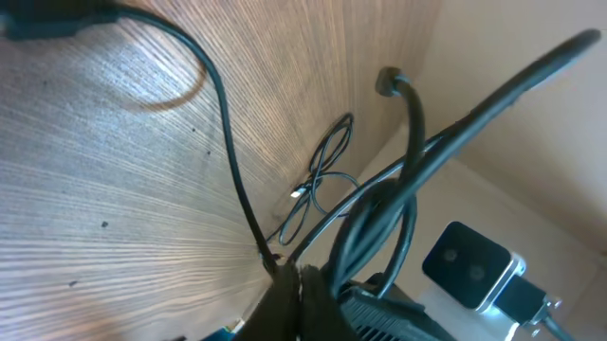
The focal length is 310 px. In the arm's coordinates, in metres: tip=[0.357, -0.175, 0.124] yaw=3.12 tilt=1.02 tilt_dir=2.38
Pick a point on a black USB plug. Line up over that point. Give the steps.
Black USB plug: at (39, 19)
Spot straight below the gripper: (67, 71)
Gap right in the image ≈ 0.006 m (measured in the arm's xy plane; from this camera angle, the point appears left of the landing spot)
Gap up in the image ≈ 0.023 m
Image right, in the arm's axes = (cos(yaw), sin(yaw)) = (cos(3.12), sin(3.12)) = (-1.000, 0.022)
Image up, in the arm's axes = (-sin(yaw), cos(yaw)) = (-0.022, -1.000)
Move = gap right × image right + gap up × image up = 0.006 × (-1.000, 0.022) + 0.023 × (-0.022, -1.000) = (-0.007, -0.023) m
Target = tip + move = (0.357, -0.175) + (-0.007, -0.023) = (0.350, -0.198) m
Length of the move = √((-0.007)² + (-0.023)²) = 0.024 m
Lined up to begin with (within 0.02 m)? 0.024 ≥ 0.02, so no
